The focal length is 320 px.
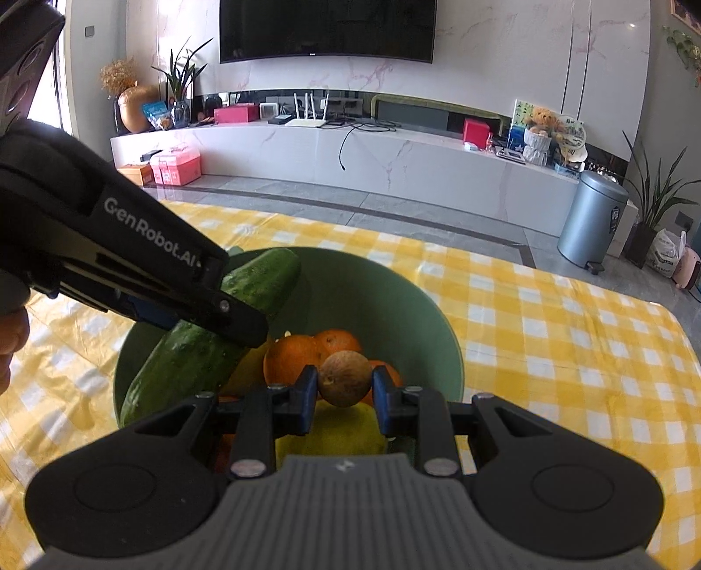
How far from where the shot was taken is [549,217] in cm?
134.7

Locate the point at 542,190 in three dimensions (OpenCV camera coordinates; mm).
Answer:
(930, -495, 1289)

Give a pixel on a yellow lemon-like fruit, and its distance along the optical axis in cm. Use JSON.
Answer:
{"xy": [333, 432], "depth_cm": 15.6}

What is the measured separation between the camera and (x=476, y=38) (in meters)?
1.15

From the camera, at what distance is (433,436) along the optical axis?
0.07 metres

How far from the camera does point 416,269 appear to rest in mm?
375

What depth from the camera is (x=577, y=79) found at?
1072mm

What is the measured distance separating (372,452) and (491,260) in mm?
332

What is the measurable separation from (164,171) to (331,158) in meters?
1.02

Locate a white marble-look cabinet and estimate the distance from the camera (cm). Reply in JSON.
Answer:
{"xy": [394, 162], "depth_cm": 147.1}

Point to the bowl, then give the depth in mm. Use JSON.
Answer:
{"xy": [421, 316], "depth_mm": 213}

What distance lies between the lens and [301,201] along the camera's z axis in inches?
59.17

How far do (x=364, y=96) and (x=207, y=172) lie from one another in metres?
1.03

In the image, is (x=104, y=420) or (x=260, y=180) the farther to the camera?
(x=260, y=180)

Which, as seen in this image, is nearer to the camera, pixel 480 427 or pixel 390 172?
pixel 480 427

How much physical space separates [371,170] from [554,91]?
1.08 meters

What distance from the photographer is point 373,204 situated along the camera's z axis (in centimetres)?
149.7

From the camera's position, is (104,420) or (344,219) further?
(344,219)

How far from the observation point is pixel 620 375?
249 mm

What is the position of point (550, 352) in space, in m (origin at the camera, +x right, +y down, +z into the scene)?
(0.204, 0.057, 0.278)
